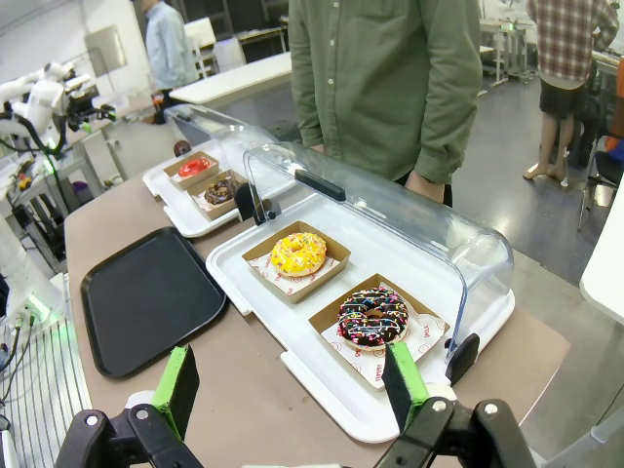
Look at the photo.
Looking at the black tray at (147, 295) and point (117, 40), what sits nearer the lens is the black tray at (147, 295).
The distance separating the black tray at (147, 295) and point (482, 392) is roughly 0.57 m.
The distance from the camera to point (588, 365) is 1.01 m.
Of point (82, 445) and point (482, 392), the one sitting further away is point (482, 392).
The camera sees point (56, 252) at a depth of 2.01 m.
